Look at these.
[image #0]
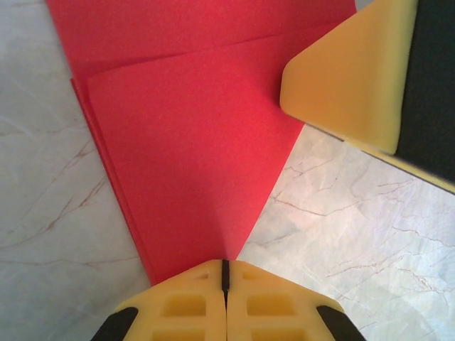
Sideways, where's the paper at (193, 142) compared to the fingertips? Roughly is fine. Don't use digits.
left: one centimetre

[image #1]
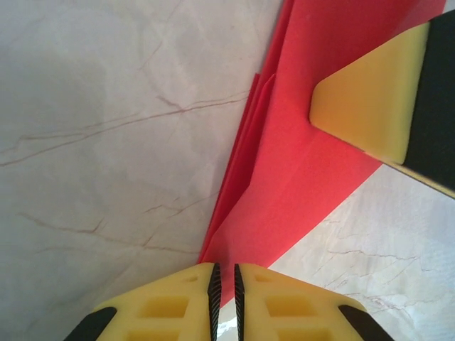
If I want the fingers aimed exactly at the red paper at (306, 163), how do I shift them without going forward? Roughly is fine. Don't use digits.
right: three centimetres, then up: three centimetres

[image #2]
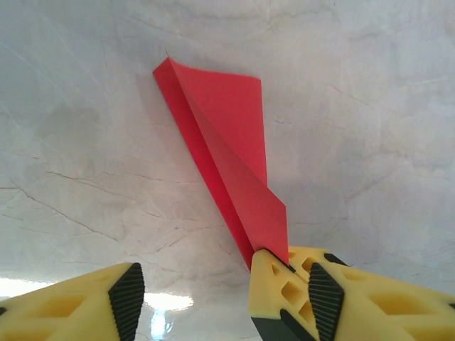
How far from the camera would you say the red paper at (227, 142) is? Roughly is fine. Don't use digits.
nineteen centimetres

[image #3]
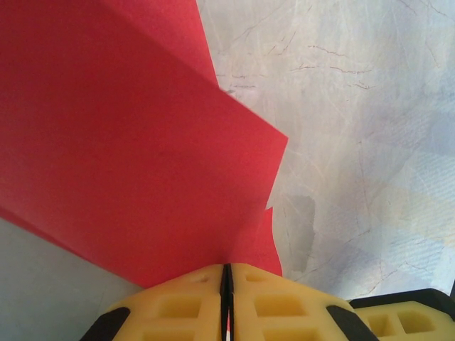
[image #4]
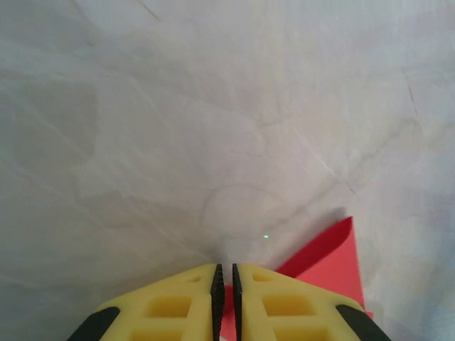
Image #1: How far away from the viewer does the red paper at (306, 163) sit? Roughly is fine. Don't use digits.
eleven centimetres

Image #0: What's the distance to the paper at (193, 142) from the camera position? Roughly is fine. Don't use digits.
eight centimetres

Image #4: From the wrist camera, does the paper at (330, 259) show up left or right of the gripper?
right

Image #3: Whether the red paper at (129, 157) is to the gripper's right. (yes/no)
no

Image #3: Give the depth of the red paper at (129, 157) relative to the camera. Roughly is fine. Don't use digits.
six centimetres

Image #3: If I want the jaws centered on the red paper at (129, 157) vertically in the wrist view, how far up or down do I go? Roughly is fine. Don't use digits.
up: five centimetres

